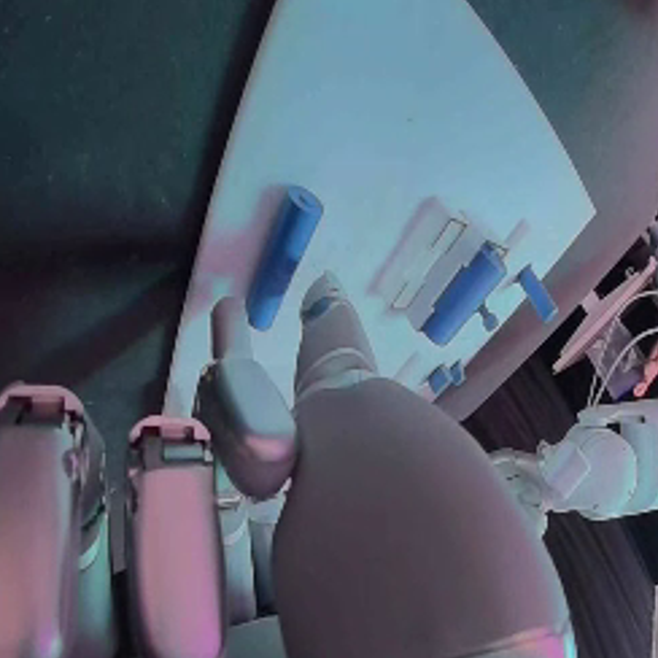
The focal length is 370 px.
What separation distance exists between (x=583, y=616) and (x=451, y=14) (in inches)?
78.59

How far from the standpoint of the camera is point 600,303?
54.52 inches

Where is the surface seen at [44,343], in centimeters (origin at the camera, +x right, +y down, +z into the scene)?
(-10.8, 0.1, 11.3)

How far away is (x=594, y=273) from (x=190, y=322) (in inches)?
26.51

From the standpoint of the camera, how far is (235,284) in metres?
0.15

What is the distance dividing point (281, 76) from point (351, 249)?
8.3 cm

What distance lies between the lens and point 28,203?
0.08m

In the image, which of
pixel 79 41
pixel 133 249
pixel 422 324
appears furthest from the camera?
pixel 422 324

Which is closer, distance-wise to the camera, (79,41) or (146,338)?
(79,41)

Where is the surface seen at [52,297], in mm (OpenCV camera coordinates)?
(-95, -12, 105)

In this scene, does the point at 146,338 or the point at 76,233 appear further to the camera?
the point at 146,338

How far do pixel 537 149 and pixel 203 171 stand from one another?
196 mm

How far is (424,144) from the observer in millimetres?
151

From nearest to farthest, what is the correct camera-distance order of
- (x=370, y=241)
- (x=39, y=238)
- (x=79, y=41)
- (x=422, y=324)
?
(x=79, y=41) < (x=39, y=238) < (x=370, y=241) < (x=422, y=324)

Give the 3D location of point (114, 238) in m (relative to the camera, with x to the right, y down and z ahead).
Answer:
(-0.071, -0.026, 0.108)

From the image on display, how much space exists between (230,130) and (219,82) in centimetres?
1.4

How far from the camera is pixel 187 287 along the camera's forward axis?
0.456 ft

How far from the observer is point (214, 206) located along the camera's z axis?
118 millimetres

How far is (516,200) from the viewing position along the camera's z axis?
226mm

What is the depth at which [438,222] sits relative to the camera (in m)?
0.18

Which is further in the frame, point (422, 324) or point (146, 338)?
point (422, 324)

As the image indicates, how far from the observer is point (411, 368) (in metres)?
0.33

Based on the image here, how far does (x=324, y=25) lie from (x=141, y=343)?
12.0 centimetres
